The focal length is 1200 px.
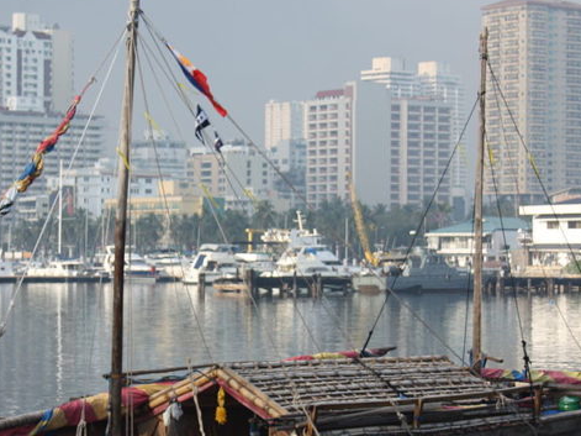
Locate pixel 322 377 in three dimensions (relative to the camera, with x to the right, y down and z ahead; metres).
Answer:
(0.46, 2.29, 17.21)

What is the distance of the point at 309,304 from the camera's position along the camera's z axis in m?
78.1

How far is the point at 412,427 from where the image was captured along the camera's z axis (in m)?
16.7

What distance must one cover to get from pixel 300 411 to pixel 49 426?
3.47 m

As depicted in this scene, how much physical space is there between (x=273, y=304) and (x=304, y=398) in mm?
61784

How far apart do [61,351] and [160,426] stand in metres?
26.0

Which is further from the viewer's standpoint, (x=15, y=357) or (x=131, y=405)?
(x=15, y=357)

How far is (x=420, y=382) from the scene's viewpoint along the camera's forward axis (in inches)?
704

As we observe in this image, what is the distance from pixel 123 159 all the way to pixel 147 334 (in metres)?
36.4

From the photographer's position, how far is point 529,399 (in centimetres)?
1870

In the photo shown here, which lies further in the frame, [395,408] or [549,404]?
[549,404]

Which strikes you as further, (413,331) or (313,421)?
(413,331)

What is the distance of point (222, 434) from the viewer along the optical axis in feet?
56.4

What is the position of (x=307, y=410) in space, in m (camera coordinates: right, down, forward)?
(0.23, 2.57, 15.97)

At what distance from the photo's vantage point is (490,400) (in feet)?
60.5

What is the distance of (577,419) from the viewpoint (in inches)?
737

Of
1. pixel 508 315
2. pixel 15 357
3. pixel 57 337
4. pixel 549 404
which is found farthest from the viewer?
pixel 508 315

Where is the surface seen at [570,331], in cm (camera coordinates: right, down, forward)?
(1218, 495, 5270)

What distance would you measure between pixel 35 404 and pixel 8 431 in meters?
12.3

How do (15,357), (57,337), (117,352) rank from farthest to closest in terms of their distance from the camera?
(57,337)
(15,357)
(117,352)

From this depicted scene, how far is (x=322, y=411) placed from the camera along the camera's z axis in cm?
1629

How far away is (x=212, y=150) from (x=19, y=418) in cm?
455

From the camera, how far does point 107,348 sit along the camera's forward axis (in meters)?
43.0
